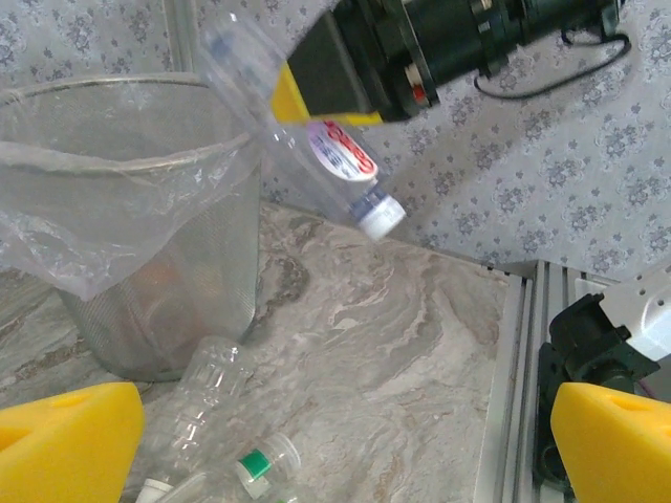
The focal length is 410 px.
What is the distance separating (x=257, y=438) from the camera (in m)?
0.428

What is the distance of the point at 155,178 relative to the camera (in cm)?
30.9

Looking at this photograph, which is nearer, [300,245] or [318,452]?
[318,452]

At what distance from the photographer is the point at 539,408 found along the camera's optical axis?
47.7 cm

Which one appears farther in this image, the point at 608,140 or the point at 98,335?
the point at 608,140

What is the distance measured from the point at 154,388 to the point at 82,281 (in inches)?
7.57

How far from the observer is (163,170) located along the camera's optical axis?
0.309m

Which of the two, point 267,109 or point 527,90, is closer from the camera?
point 267,109

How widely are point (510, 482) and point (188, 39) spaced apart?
2.824ft

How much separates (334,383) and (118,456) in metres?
0.424

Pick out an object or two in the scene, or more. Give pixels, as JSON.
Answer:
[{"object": "clear bottle", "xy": [336, 147]}]

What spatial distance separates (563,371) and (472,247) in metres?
0.358

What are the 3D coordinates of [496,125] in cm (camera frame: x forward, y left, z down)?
(65.0, -24.8, -20.2)

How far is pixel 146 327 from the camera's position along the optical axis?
1.376 feet

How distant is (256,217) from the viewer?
466mm

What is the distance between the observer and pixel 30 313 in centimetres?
54.2

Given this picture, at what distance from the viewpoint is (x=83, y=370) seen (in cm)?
47.8

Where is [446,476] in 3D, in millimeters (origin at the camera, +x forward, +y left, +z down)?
(410, -106, 226)
